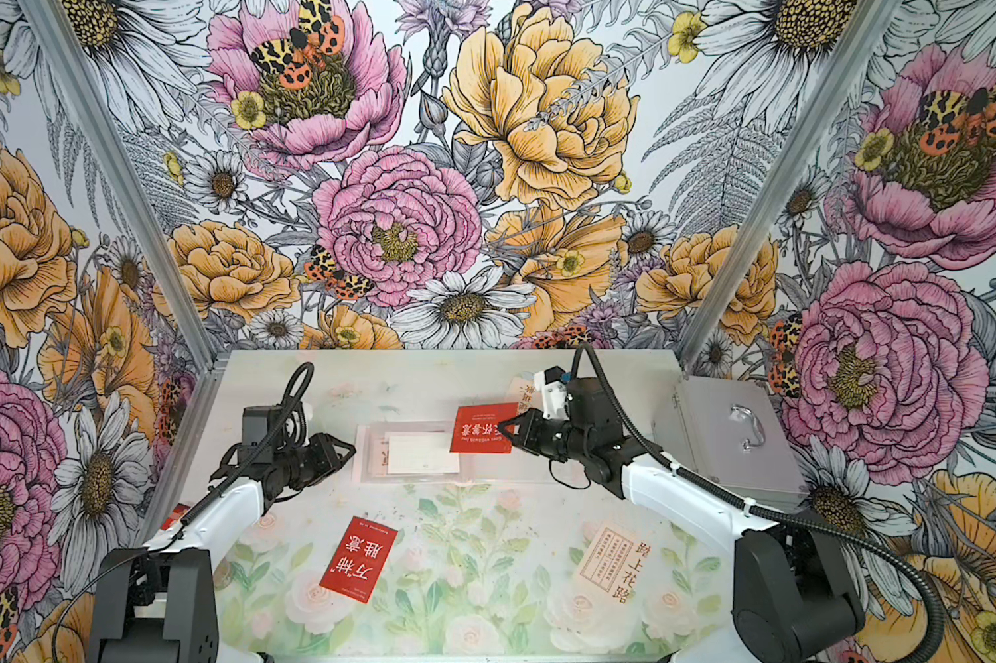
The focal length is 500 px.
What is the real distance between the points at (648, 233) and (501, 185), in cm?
32.9
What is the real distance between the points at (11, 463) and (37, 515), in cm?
9.2
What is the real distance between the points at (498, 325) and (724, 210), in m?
0.510
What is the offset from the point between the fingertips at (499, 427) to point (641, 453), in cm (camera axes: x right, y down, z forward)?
14.6, 2.1, -24.3
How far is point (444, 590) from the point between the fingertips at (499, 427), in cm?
30.0
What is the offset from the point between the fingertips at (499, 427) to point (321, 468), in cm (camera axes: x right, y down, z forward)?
-29.7, 6.2, -8.1
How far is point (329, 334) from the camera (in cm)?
123.9
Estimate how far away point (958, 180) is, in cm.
63.8
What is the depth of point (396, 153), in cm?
90.8
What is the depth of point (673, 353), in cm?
127.0
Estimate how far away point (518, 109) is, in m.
0.859
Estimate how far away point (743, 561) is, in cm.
46.6
